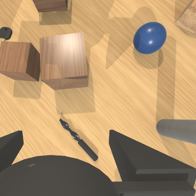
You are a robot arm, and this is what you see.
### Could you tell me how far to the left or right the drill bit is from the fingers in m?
right: 0.013 m

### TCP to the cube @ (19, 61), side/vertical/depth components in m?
left: 0.064 m, up: 0.067 m, forward: 0.067 m

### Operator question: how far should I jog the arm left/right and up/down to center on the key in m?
left: 0.112 m, up: 0.113 m

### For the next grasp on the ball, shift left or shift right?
right

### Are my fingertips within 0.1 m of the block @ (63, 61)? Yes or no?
yes

